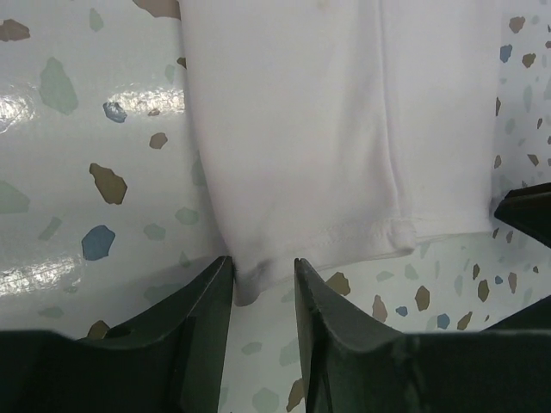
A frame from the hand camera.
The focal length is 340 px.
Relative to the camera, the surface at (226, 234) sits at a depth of 17 cm.
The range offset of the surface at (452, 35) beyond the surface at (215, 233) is 6 cm.
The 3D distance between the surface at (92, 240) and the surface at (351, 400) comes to 13 cm.
